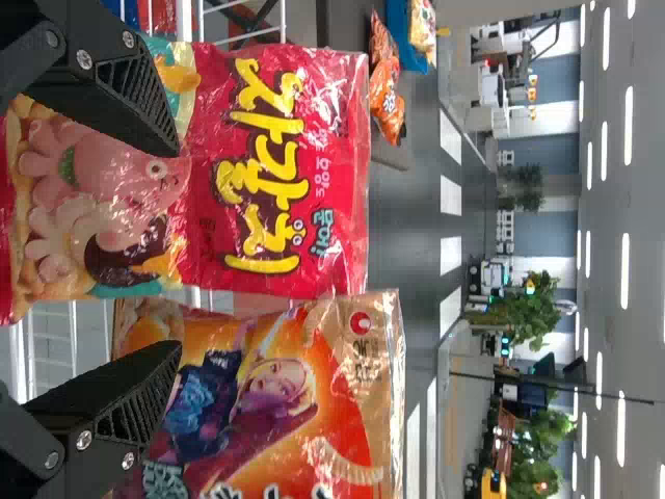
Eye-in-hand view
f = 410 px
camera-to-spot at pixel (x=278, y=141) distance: 23.6 cm
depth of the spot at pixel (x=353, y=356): 25.2 cm
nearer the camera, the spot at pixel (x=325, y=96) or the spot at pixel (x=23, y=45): the spot at pixel (x=23, y=45)
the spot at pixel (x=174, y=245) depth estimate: 22.5 cm
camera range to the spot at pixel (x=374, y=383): 24.8 cm
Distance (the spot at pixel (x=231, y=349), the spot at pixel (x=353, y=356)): 7.9 cm
